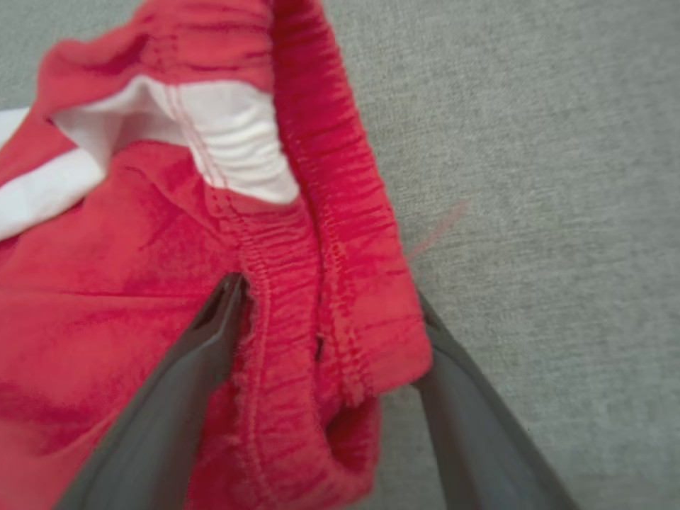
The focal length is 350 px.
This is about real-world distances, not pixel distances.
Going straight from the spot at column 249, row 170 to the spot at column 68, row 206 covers 3.0 in.
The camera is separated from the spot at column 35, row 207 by 4.0 in.
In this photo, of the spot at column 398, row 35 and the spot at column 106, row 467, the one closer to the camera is the spot at column 106, row 467.
